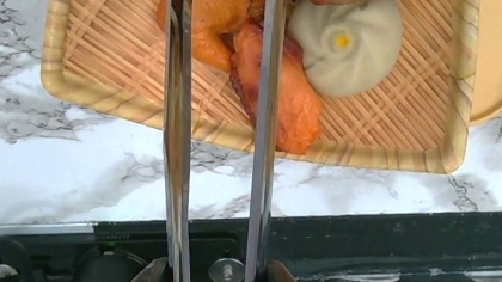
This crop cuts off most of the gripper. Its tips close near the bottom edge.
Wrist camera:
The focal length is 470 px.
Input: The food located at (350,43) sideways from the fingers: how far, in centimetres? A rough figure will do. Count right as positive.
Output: 6
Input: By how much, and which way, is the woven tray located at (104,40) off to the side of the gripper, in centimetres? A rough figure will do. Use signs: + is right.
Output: -6
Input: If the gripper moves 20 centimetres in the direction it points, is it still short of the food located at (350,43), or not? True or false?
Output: False.
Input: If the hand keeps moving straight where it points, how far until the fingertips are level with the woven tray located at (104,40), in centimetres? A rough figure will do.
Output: 15
